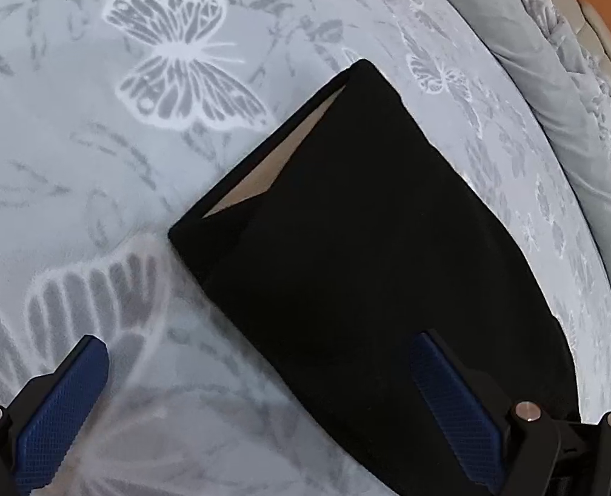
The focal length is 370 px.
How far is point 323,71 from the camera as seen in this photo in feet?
0.771

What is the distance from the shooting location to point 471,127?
1.252 ft

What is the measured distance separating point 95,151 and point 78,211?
0.089 ft

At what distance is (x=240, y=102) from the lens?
18.1 cm

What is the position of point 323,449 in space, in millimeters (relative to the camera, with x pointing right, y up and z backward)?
(10, -90, -150)

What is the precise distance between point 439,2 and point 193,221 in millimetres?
722

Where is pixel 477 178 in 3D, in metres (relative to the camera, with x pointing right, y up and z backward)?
(0.173, 0.065, -0.339)

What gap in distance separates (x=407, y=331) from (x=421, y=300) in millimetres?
21

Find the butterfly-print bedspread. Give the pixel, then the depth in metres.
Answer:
[28, 147], 0.110 metres

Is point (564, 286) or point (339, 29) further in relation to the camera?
point (564, 286)

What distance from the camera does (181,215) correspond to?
5.62 inches

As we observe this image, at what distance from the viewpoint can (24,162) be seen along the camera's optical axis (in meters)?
0.107

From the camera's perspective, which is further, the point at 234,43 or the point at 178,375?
the point at 234,43

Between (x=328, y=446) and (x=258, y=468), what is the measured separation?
36 millimetres

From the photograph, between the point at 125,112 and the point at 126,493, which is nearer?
the point at 126,493

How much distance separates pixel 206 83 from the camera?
17.1cm

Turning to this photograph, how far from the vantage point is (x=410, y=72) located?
329 millimetres

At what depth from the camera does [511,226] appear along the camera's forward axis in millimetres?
361
